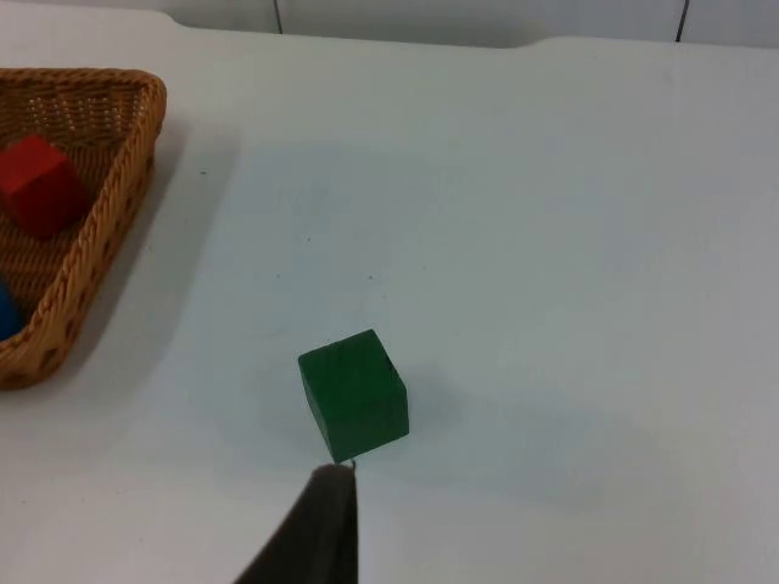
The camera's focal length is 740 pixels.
> Is the green cube @ <356, 389>'s pixel column index in the image lower than the red cube @ <44, 195>'s?
no
> Working up from the photo's lower edge, would the green cube @ <356, 389> be met sooner than the red cube @ <44, 195>?
yes
> If a sideways scanning beam hits the red cube @ <44, 195> after the green cube @ <356, 389>, is it travelling toward the right or left?
left
> Suppose you tipped the photo onto its side so its top edge faced right. Which of the green cube @ <356, 389> or the red cube @ <44, 195> would sit nearer the right edge?
the red cube
